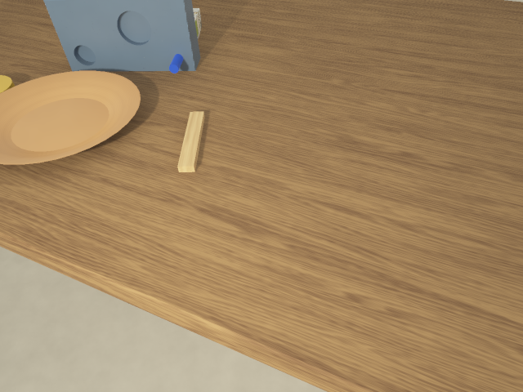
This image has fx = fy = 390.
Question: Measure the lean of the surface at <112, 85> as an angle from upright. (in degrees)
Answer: 66

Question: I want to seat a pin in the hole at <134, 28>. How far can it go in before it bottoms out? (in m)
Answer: 0.009

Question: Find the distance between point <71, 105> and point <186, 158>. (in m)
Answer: 0.207

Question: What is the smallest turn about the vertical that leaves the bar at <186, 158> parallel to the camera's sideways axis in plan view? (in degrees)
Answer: 90

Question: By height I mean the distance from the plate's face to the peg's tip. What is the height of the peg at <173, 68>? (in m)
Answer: 0.032

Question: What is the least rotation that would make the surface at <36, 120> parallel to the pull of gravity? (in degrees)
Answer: 90

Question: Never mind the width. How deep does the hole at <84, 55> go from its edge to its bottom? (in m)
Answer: 0.012

